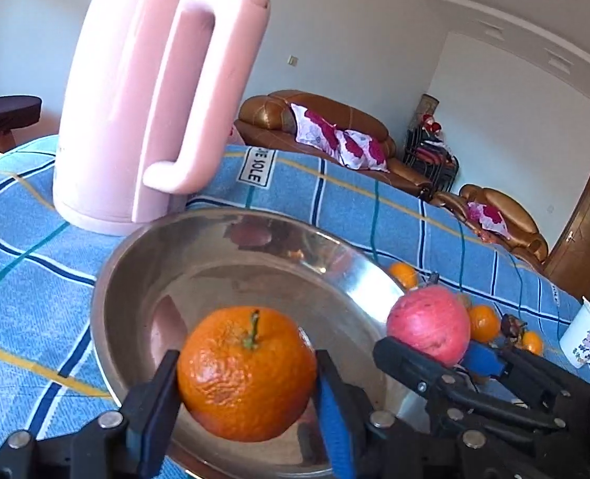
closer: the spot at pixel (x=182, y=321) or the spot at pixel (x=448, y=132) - The spot at pixel (x=182, y=321)
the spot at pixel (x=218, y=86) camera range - 0.166 metres
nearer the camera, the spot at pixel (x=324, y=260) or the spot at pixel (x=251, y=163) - The spot at pixel (x=324, y=260)
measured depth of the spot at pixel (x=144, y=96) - 0.192 metres
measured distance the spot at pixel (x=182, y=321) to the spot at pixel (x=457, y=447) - 0.175 metres
